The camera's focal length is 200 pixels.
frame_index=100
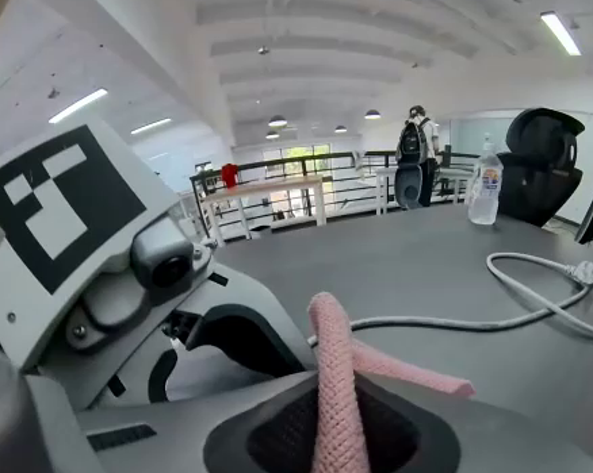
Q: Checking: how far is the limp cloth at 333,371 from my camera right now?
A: 3.0 inches
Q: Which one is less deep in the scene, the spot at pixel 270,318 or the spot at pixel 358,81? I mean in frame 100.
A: the spot at pixel 270,318
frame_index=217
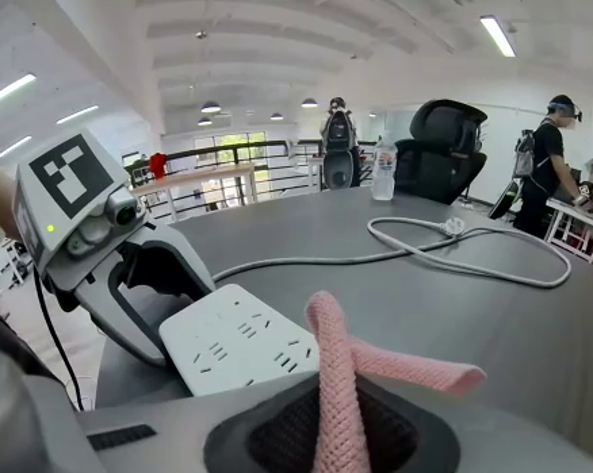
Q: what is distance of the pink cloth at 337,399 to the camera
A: 2.6 inches
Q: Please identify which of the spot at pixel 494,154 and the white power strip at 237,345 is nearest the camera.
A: the white power strip at 237,345
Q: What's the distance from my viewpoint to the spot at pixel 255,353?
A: 4.9 inches
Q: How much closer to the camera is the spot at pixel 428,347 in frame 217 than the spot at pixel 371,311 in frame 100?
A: 2.5 inches
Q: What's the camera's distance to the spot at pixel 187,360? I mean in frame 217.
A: 4.9 inches
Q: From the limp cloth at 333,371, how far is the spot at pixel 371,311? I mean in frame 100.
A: 5.4 inches
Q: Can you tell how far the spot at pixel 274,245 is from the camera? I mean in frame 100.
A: 17.2 inches
